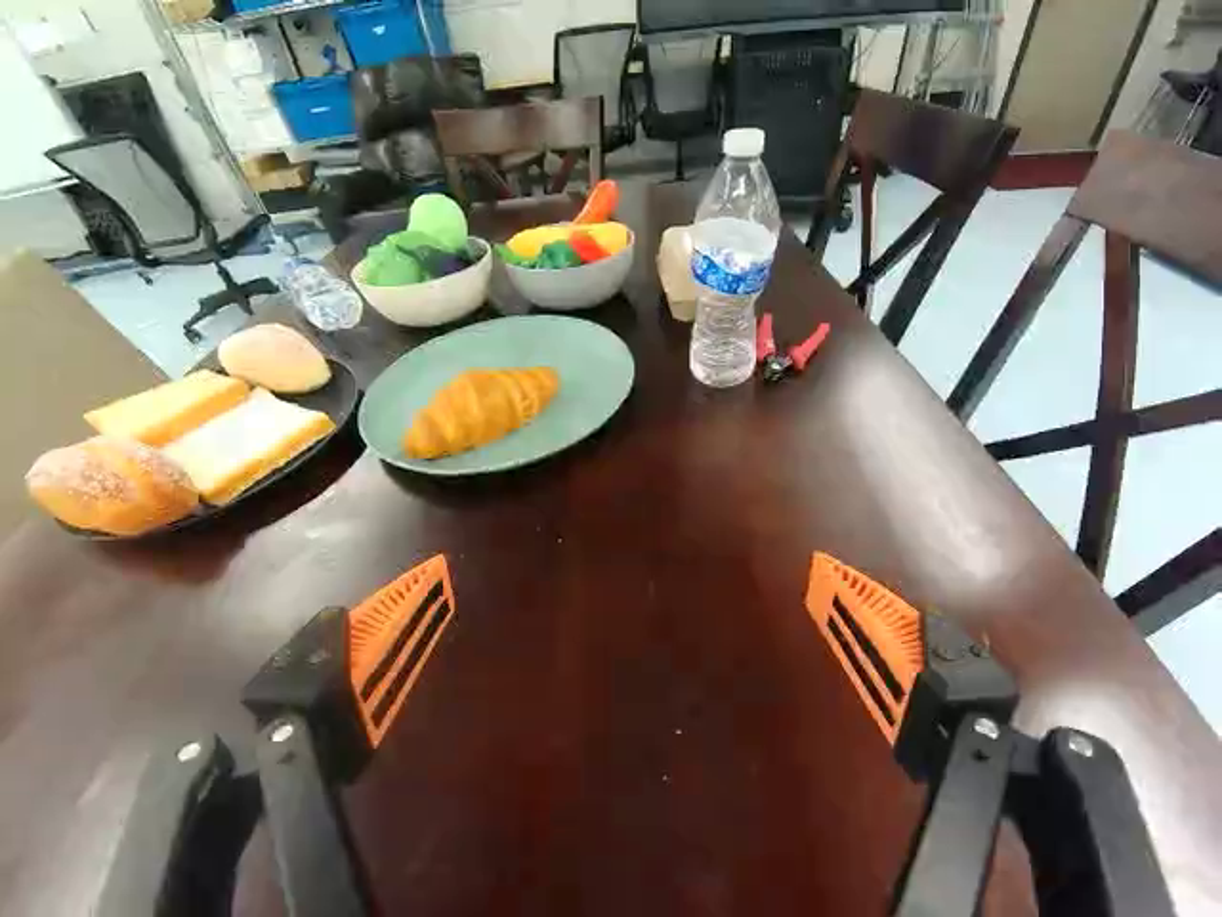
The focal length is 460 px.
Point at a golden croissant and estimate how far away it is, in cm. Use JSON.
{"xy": [482, 405], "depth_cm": 36.4}
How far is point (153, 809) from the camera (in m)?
0.09
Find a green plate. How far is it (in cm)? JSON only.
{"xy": [592, 362], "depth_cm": 45.1}
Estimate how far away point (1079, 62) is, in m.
3.12
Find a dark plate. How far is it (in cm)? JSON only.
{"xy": [337, 400], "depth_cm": 44.3}
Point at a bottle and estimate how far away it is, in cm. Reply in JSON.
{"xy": [736, 228], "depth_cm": 32.9}
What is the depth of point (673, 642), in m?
0.25
